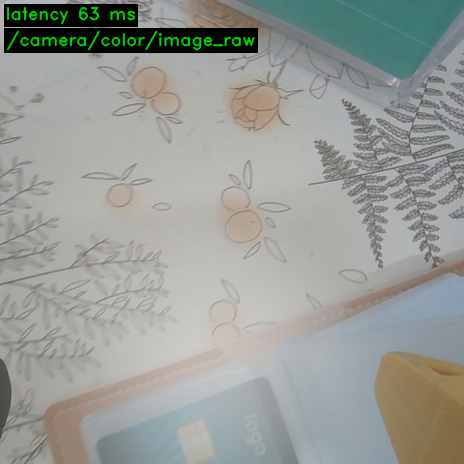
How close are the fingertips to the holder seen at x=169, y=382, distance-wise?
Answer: 1.1 inches
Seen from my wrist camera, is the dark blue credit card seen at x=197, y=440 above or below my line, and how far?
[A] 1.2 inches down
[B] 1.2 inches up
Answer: [A] 1.2 inches down
